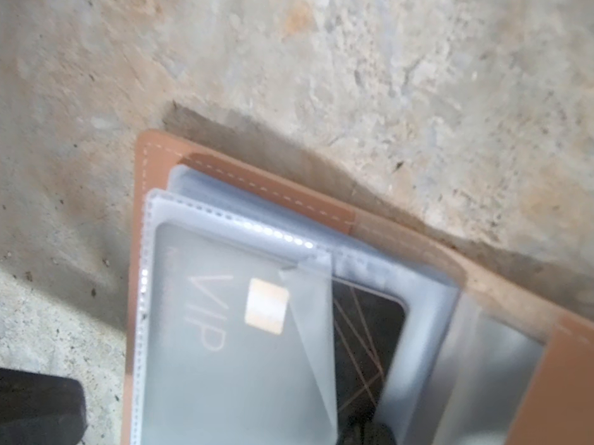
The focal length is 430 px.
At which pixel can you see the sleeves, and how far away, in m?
(222, 408), 0.124 m

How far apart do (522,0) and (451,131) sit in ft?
0.078

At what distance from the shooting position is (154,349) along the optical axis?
0.436 feet

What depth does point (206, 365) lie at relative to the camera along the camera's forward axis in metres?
0.123

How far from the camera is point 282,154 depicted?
0.329 ft

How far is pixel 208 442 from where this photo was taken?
0.130 meters

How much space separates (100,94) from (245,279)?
0.066 metres

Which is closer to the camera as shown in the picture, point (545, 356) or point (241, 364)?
point (545, 356)

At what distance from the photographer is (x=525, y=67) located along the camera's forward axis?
0.068m

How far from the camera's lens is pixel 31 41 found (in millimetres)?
141

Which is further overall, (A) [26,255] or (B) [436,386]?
(A) [26,255]

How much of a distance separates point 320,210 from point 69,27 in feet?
0.296

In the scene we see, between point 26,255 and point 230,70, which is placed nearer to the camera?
point 230,70

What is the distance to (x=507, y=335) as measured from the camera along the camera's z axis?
3.14 inches

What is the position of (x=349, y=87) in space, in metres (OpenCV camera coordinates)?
(0.011, -0.026, 0.087)

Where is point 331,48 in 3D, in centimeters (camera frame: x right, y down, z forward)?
(0.8, -3.4, 8.7)

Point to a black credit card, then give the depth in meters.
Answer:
(364, 326), 0.095 meters

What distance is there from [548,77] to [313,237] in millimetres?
57

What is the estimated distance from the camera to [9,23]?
0.474ft
